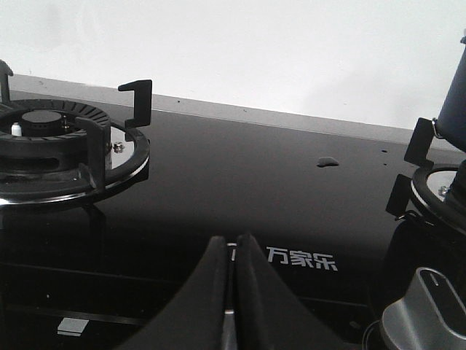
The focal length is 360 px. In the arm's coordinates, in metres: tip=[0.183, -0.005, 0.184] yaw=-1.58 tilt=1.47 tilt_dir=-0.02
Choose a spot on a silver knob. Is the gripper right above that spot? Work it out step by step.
Silver knob: at (423, 313)
Spot straight below the gripper: below the image
Error right in the image ~ 0.108 m
Error up in the image ~ 0.043 m
Image right, in the arm's axes = (cos(yaw), sin(yaw)) = (cos(-1.58), sin(-1.58)) = (-0.009, -1.000)
Image up, in the arm's axes = (-sin(yaw), cos(yaw)) = (1.000, -0.009)
Move = error right * image right + error up * image up = 0.108 * (-0.009, -1.000) + 0.043 * (1.000, -0.009) = (0.042, -0.108) m
New position = tip + move = (0.183, -0.005) + (0.042, -0.108) = (0.225, -0.113) m
Length of the move = sqrt(0.042**2 + (-0.108)**2) = 0.116 m
Lined up (within 0.02 m)? 0.116 >= 0.02, so no
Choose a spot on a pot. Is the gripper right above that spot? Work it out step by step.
Pot: at (453, 103)
Spot straight below the gripper: below the image
Error right in the image ~ 0.190 m
Error up in the image ~ 0.209 m
Image right, in the arm's axes = (cos(yaw), sin(yaw)) = (cos(-1.58), sin(-1.58)) = (-0.009, -1.000)
Image up, in the arm's axes = (-sin(yaw), cos(yaw)) = (1.000, -0.009)
Move = error right * image right + error up * image up = 0.190 * (-0.009, -1.000) + 0.209 * (1.000, -0.009) = (0.207, -0.192) m
New position = tip + move = (0.183, -0.005) + (0.207, -0.192) = (0.390, -0.197) m
Length of the move = sqrt(0.207**2 + (-0.192)**2) = 0.282 m
Lined up (within 0.02 m)? 0.282 >= 0.02, so no
